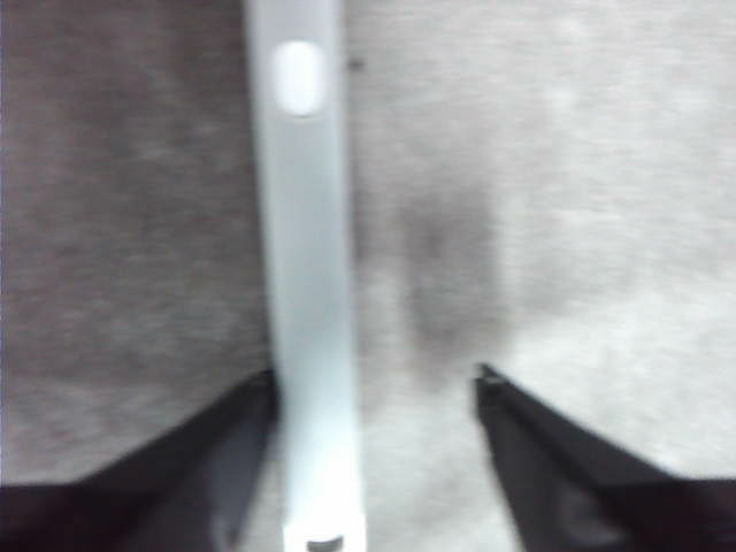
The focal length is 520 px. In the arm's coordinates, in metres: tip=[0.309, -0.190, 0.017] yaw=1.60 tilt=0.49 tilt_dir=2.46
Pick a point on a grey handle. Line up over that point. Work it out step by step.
Grey handle: pixel (305, 289)
Going straight down, the gripper lands at: (364, 375)
Offset right in the picture ≈ -0.019 m
Offset up in the picture ≈ 0.025 m
Picture right, in the arm's axes = (cos(yaw), sin(yaw)) = (cos(1.60), sin(1.60)) = (-0.029, 1.000)
Picture up, in the arm's axes = (-sin(yaw), cos(yaw)) = (-1.000, -0.029)
Move = offset right × picture right + offset up × picture up = -0.019 × (-0.029, 1.000) + 0.025 × (-1.000, -0.029) = (-0.024, -0.020) m
New position = tip + move = (0.309, -0.190) + (-0.024, -0.020) = (0.285, -0.210) m
Length of the move = √((-0.024)² + (-0.020)²) = 0.031 m
Lined up before moving (within 0.02 m)? 0.031 ≥ 0.02, so no
